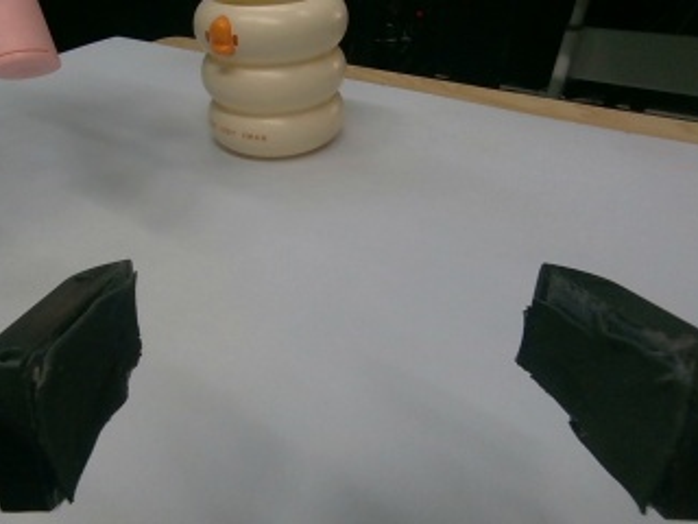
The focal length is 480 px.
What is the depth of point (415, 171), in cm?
31.6
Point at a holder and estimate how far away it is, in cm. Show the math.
Pixel: (271, 75)
Endpoints: (203, 79), (343, 79)
Size in the image = 343 − 203 = 140 px
Actual size ≈ 9.5 cm
Distance = focal length × actual size ÷ size in the image = 480 × 9.5 ÷ 140 = 32.6 cm
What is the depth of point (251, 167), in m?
0.333
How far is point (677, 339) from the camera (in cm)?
6.5
